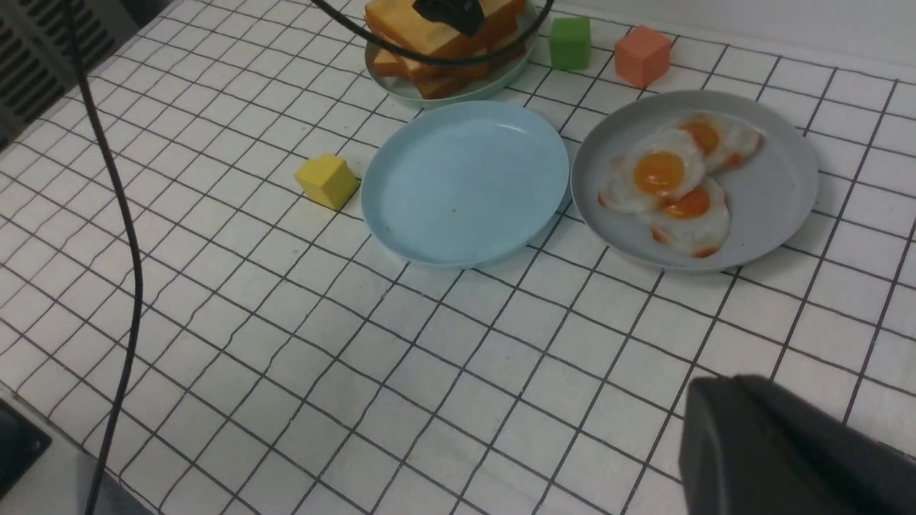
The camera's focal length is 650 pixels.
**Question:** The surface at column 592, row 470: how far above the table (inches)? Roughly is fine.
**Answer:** 0 in

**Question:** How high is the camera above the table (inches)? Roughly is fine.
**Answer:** 17 in

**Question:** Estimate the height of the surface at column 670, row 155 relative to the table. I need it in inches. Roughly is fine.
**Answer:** 1 in

